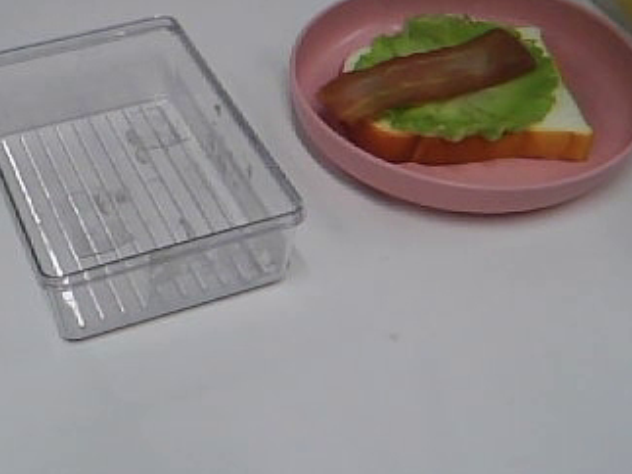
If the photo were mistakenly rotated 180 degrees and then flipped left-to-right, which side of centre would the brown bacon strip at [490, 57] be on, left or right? Right.
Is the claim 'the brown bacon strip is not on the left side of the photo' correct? Yes.
